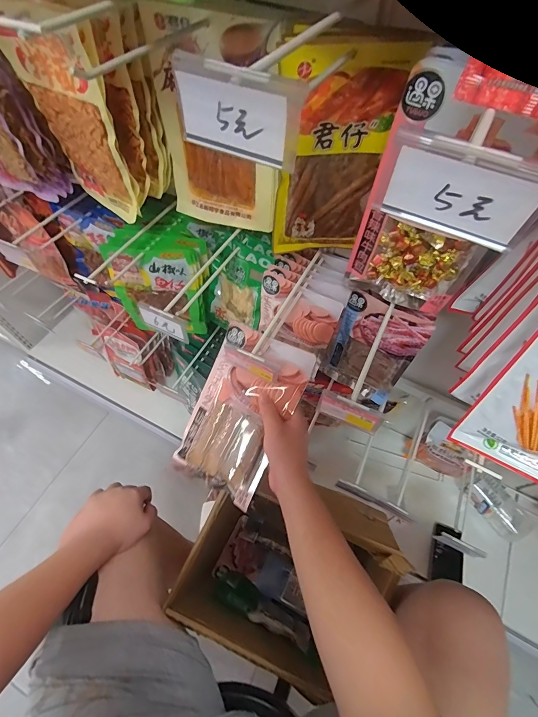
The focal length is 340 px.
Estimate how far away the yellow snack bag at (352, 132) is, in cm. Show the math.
Edges: (350, 36), (350, 247)
Actual size ≈ 26.4 cm
Size in the image = 247 - 36 = 211 px
Depth = focal length · actual size / size in the image = 340 · 26.4 / 211 = 42.5 cm
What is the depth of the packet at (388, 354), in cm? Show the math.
Edges: (401, 306), (360, 400)
Actual size ≈ 19.8 cm
Size in the image = √((401 - 360)² + (400 - 306)²) = 103 px
Depth = focal length · actual size / size in the image = 340 · 19.8 / 103 = 65.4 cm
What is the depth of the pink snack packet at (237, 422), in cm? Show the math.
Edges: (275, 339), (212, 482)
Actual size ≈ 24.0 cm
Size in the image = √((275 - 212)² + (482 - 339)²) = 156 px
Depth = focal length · actual size / size in the image = 340 · 24.0 / 156 = 52.3 cm
